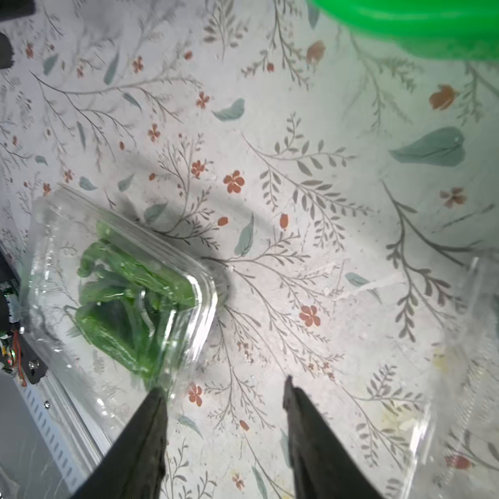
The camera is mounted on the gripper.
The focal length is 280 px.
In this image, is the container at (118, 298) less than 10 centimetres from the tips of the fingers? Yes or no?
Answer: No
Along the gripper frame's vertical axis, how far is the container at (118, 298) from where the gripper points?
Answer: Down by 4.4 centimetres
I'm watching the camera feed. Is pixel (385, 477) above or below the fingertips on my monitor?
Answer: Below
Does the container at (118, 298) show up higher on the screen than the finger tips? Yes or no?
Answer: Yes
